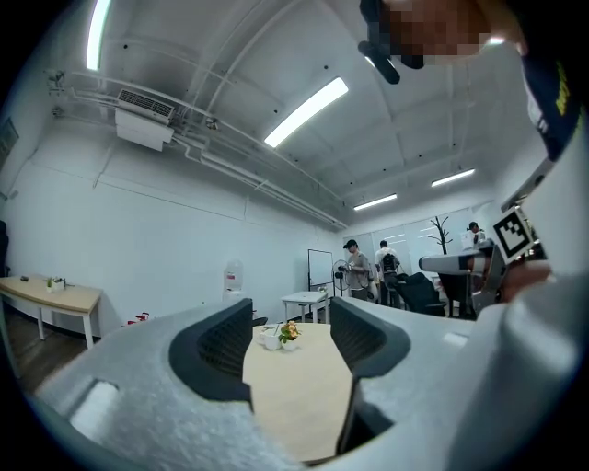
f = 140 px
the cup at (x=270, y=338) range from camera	2ft
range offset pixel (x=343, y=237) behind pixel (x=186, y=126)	12ft
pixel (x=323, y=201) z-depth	15ft
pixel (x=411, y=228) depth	12ft
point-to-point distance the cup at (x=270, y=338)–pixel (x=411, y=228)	16ft
